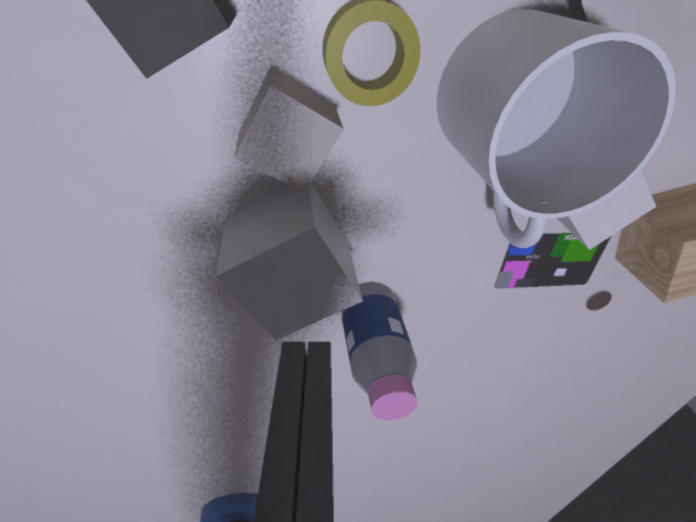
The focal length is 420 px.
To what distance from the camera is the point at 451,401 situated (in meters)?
0.444

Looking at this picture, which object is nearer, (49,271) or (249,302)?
(249,302)

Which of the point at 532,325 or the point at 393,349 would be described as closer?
the point at 393,349

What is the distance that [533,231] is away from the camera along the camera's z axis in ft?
0.761

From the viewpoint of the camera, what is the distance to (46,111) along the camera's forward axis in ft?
0.732

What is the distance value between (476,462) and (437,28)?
1.667 feet

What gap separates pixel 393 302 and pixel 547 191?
0.134 metres

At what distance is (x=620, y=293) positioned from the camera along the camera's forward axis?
377mm

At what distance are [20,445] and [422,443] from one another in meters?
0.406

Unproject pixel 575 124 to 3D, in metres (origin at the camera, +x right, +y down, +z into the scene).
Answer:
(0.135, -0.081, 0.247)

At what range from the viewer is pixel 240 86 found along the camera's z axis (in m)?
0.229

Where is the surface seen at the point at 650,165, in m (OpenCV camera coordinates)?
(0.217, -0.068, 0.299)

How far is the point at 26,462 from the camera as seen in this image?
0.403 m

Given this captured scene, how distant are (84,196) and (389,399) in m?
0.225

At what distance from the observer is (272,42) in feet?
0.718

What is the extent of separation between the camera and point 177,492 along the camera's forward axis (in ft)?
1.560

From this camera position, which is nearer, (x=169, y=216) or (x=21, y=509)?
(x=169, y=216)

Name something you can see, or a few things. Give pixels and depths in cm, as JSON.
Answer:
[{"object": "bottle", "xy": [381, 351], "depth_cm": 27.2}, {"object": "coin", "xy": [598, 300], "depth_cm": 37.6}, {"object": "cube", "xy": [287, 261], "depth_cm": 22.8}, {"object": "mug", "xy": [557, 116], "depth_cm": 26.2}, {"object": "card", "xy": [549, 262], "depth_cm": 34.1}]
